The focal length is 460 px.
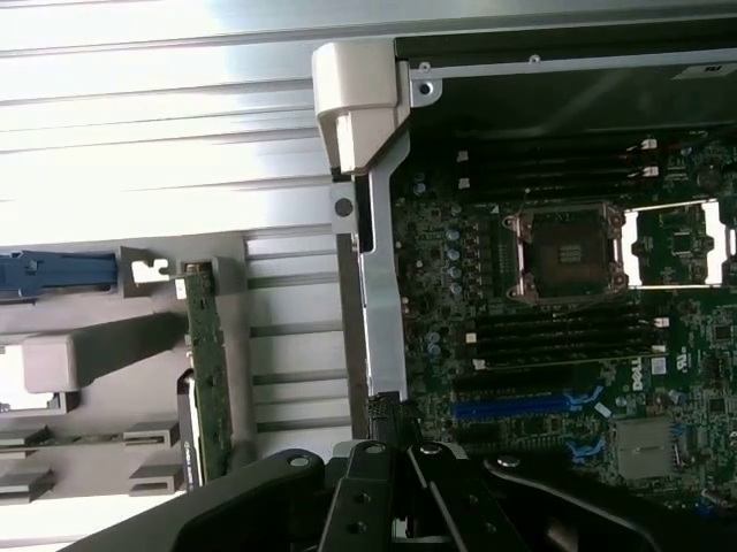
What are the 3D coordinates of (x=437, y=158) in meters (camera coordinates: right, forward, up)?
(0.054, 0.350, 0.095)

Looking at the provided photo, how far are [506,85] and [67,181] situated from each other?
0.344 metres

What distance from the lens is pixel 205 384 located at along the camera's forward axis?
0.987 ft

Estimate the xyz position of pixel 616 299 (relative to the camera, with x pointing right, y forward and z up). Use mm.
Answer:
(197, 355, -14)

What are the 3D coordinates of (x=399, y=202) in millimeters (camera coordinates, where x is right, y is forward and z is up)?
(24, 350, 61)

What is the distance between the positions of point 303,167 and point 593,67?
223 mm

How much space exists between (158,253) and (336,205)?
0.696ft

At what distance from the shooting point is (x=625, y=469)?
0.357 metres

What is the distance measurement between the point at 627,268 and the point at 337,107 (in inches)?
10.45

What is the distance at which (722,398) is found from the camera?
0.360 meters

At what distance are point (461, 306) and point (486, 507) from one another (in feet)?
0.914

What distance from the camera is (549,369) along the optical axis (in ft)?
1.164

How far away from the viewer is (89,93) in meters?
0.364

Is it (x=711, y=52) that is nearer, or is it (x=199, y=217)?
(x=711, y=52)

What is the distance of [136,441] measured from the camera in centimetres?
34.0

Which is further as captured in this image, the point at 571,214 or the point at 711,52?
the point at 571,214

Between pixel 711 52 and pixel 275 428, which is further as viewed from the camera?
pixel 275 428

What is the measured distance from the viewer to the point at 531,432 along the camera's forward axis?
35.8 cm

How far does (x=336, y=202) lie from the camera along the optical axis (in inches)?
8.53

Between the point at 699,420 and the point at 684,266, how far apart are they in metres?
0.125

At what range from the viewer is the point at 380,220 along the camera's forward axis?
218 mm
